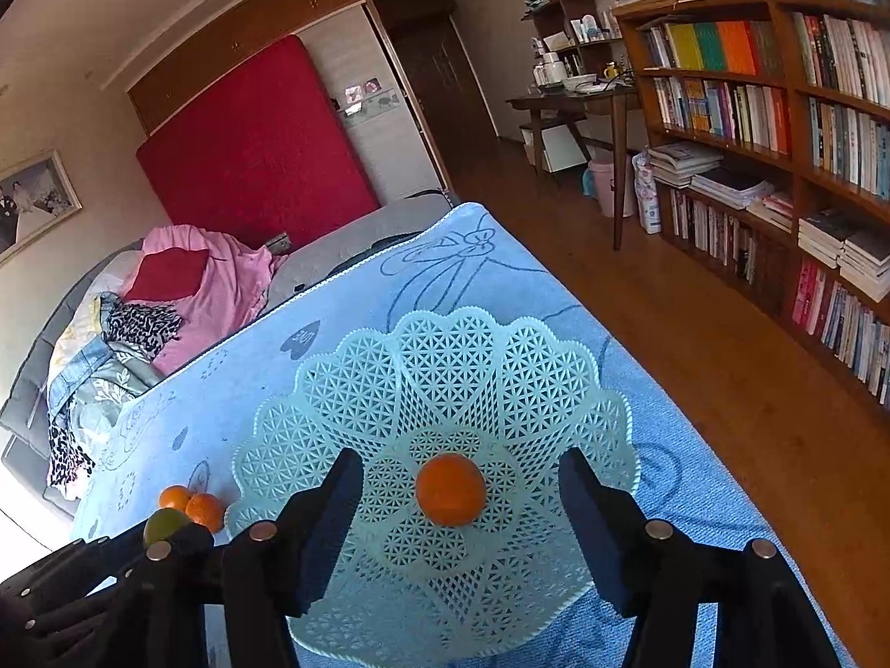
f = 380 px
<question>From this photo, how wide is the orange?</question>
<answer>3.8 centimeters</answer>
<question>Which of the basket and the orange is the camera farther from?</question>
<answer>the basket</answer>
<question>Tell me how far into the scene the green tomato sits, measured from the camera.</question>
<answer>14.4 centimeters</answer>
